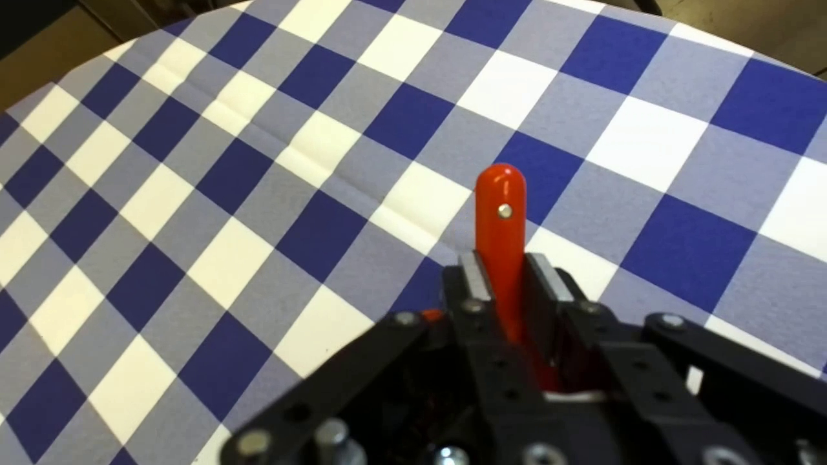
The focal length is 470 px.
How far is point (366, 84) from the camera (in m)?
0.305
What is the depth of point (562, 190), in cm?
24.0
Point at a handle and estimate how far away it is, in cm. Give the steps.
Location: (501, 199)
Edges: (478, 253), (523, 253)
Size in pixels = 523 - 478 = 45 px
Actual size: about 1.5 cm
Depth = focal length * actual size / size in pixels = 470 * 1.5 / 45 = 15.7 cm
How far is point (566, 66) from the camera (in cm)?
26.9
